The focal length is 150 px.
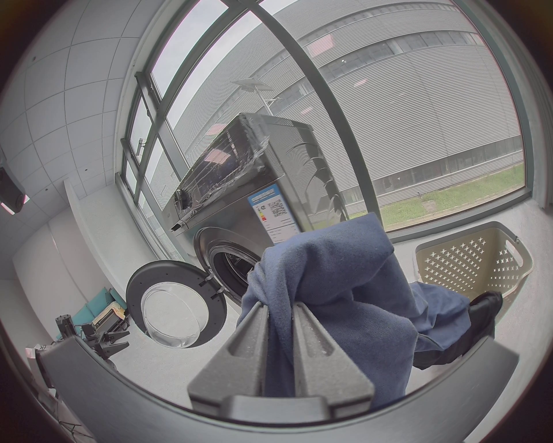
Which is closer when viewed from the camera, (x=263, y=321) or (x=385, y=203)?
(x=263, y=321)

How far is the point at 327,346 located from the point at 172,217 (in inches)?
23.04

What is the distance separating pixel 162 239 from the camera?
2795mm

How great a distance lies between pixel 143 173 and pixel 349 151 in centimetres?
321.9

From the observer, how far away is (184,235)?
501 mm

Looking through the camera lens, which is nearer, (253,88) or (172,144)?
(253,88)

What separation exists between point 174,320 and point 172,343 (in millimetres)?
140

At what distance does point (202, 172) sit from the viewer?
28.5cm

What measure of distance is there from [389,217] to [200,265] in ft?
3.693

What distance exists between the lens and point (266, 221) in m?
0.271

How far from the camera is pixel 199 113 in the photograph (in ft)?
3.553

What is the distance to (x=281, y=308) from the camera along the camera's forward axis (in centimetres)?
7.1

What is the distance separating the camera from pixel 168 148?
1.287 meters

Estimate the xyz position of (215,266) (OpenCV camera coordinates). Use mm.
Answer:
(-232, 168, 521)

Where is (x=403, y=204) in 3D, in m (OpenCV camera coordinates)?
(0.804, -0.108, 0.781)

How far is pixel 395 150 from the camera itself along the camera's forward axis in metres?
0.664

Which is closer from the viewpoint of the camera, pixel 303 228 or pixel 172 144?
pixel 303 228
